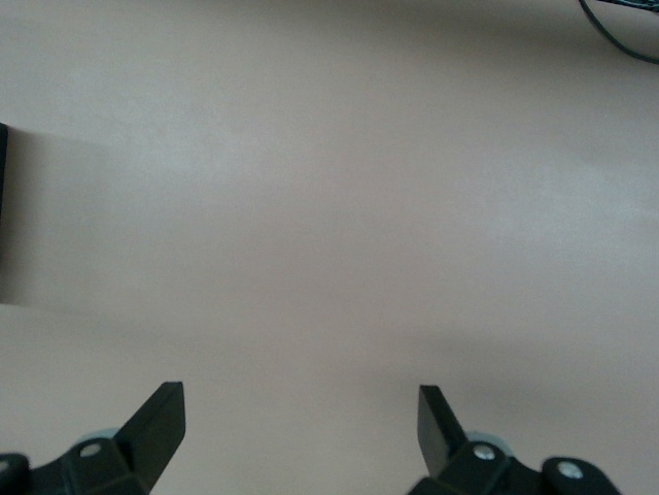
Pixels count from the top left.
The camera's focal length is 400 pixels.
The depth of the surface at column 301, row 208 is 58 cm.
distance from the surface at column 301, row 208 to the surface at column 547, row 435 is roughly 51 cm
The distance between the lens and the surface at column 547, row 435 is 61 cm.
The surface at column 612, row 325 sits 60 cm from the camera.
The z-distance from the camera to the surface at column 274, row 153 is 58 cm.
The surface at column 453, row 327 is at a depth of 60 cm.
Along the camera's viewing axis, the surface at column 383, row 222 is 59 cm out.
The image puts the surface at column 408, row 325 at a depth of 60 cm.
